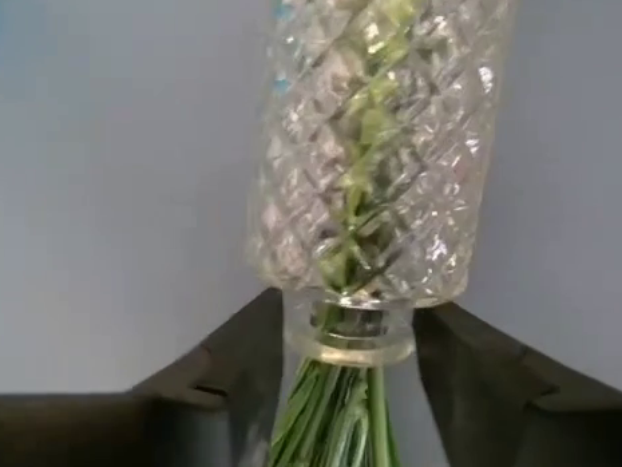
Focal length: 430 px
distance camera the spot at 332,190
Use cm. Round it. 8
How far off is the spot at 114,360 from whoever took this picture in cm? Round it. 16
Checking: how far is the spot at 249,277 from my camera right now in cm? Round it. 14
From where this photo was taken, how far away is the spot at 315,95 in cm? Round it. 8
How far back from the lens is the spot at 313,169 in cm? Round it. 9
